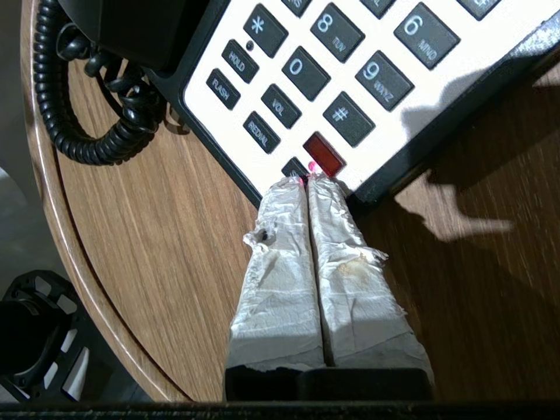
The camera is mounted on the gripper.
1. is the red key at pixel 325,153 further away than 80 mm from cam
yes
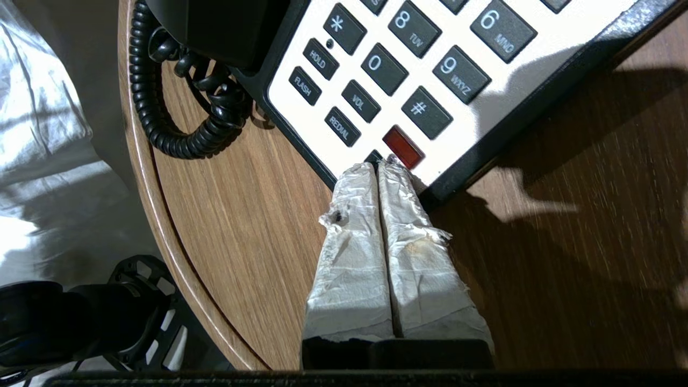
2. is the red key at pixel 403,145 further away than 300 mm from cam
no
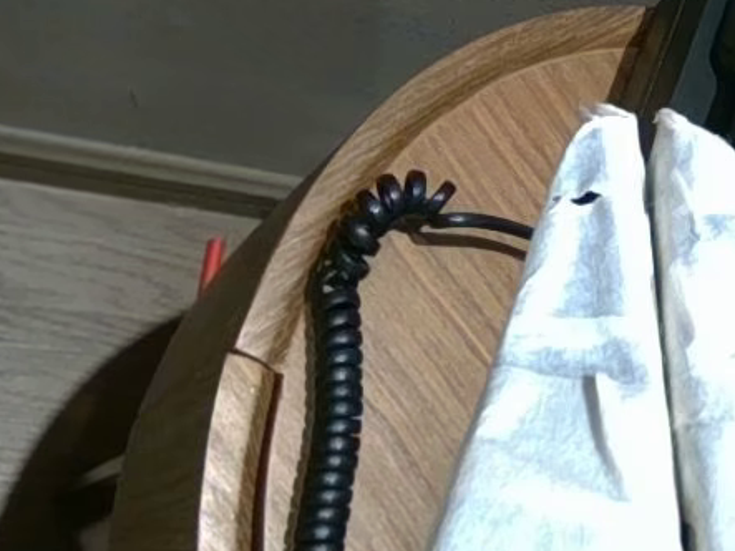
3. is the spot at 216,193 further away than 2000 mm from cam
no
